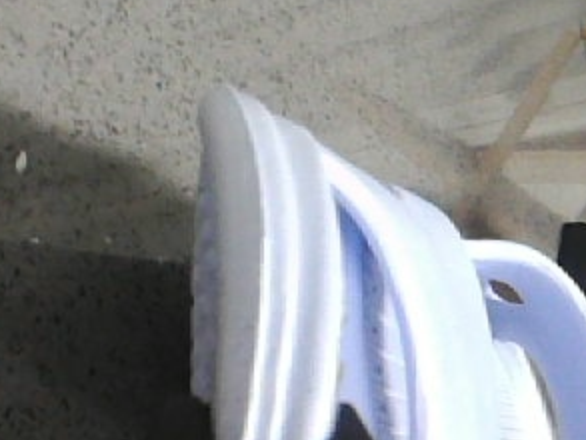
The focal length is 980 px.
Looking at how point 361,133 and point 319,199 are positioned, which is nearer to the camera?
point 319,199

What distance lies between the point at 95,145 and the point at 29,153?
27 mm

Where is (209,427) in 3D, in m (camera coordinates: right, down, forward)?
(-0.009, 0.022, 0.103)

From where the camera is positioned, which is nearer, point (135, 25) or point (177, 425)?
point (177, 425)

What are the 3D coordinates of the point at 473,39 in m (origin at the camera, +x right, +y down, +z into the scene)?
(0.114, -0.115, 0.626)

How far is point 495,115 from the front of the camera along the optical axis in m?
0.645

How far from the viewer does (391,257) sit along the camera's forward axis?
18.5 cm

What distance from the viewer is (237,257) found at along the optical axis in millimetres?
114

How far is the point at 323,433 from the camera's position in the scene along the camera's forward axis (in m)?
0.103

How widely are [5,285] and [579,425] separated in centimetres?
15.2

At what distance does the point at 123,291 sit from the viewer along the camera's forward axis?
0.867ft

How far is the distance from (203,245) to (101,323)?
95 mm

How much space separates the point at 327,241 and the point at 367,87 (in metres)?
0.337

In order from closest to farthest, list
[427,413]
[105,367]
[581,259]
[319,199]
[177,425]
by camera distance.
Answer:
[177,425] < [319,199] < [427,413] < [105,367] < [581,259]

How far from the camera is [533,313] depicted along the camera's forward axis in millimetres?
267

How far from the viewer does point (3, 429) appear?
218 millimetres

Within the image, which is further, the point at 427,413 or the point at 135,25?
the point at 135,25

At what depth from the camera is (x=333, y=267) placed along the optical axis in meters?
0.117

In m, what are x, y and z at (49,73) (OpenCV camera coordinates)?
(-0.063, -0.038, 0.252)

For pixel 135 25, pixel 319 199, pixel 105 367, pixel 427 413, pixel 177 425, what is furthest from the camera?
pixel 135 25

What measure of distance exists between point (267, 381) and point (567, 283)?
0.583 feet

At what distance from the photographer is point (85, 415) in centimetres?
24.3

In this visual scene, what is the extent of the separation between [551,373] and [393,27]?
0.879 ft
